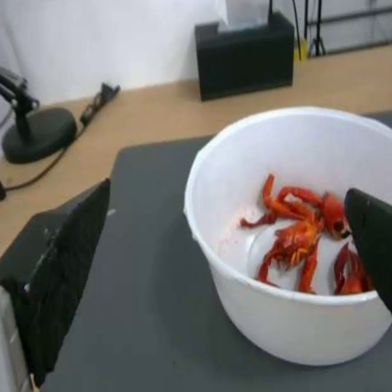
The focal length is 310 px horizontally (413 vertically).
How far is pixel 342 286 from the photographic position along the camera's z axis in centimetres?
30.2

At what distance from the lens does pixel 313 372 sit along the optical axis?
26.6 centimetres

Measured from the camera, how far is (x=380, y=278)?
103mm

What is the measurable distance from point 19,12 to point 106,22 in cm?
18.7

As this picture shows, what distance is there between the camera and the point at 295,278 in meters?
0.32

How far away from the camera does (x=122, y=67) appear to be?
743 millimetres

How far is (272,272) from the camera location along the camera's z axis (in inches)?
12.98

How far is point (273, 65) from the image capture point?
0.63m

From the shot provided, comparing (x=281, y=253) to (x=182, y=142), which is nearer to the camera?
(x=281, y=253)

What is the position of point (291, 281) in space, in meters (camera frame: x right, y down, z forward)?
(0.099, 0.067, 0.318)

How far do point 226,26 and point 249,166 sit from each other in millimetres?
343

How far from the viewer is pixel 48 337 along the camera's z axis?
0.09m

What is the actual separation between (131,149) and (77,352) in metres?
0.31

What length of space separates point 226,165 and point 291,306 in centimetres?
16.9

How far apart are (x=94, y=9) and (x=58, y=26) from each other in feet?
0.29

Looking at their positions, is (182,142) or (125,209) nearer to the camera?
(125,209)

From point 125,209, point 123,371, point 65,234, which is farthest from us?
point 125,209

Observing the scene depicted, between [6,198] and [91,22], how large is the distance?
0.35m

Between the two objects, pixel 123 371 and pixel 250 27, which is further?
pixel 250 27

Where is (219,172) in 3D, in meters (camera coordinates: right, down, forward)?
(0.027, -0.020, 0.355)

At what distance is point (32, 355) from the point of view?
0.258 feet

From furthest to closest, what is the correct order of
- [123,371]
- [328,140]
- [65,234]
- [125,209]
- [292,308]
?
[125,209] → [328,140] → [123,371] → [292,308] → [65,234]

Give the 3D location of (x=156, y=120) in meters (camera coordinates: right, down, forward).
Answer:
(-0.081, -0.114, 0.630)
